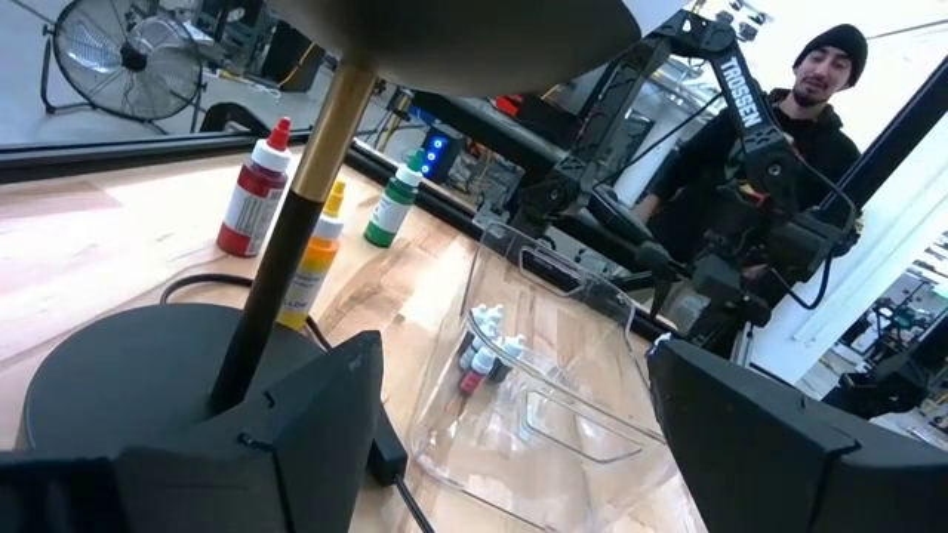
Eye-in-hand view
left/right distance from the fingertips to the bottle near x=261, y=178
Answer in centimeters.
=> Best guess: 18.8cm to the left.
How far in front of the tool tip does the bottle near x=261, y=178 sit along the tool axis, ignoring sideways offset? Answer in centimeters.
=> It's 29.5cm.
